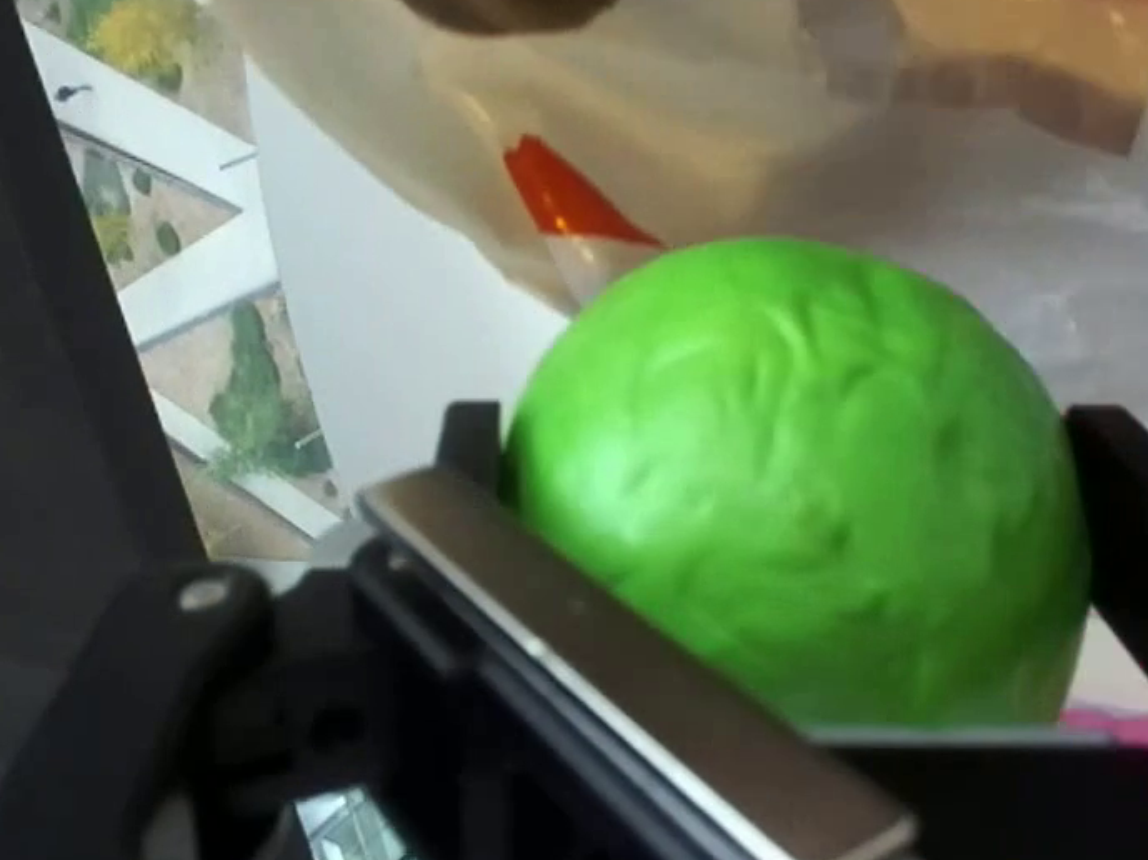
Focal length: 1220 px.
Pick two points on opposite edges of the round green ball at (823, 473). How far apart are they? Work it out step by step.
True size ~ 6.7 cm
Edges: (589, 306), (1077, 655)
Size in pixels = sqrt((1077 - 589)**2 + (655 - 306)**2) = 600 px
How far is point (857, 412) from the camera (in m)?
0.13
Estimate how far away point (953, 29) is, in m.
0.29
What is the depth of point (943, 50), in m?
0.29
